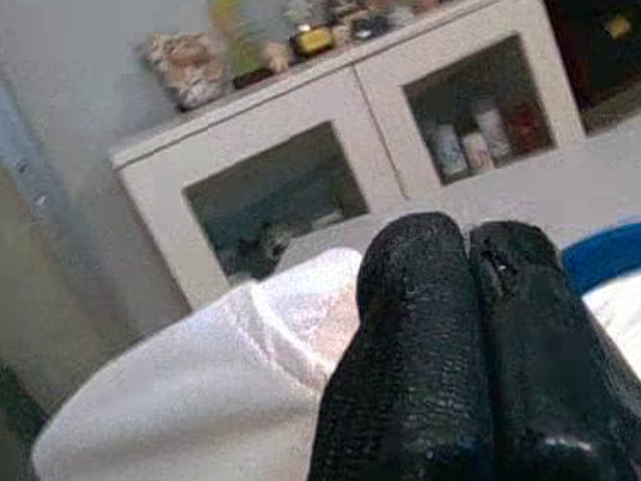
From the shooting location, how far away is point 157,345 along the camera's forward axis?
0.577 ft

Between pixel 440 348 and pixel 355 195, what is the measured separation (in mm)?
1027

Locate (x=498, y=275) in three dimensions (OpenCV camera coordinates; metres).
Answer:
(0.020, 0.004, 0.078)

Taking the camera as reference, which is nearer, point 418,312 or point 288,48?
point 418,312

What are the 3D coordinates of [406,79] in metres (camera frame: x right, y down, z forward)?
(0.134, -0.252, 1.059)

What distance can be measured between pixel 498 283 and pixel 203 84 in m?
1.26

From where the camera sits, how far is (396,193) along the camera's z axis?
1.08m

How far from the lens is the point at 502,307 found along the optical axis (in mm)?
72

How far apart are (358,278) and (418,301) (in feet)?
0.05

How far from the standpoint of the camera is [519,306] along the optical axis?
7.1 cm

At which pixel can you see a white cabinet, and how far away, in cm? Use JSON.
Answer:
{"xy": [367, 154], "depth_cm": 106.1}

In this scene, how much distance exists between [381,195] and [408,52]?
0.747 ft

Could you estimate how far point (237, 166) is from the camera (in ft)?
3.32

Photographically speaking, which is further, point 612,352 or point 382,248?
point 382,248

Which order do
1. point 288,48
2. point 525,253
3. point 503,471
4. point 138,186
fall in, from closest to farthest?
point 503,471
point 525,253
point 138,186
point 288,48

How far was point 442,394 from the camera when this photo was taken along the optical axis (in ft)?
0.20

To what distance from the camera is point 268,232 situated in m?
1.11

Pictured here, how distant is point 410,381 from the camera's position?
62 mm
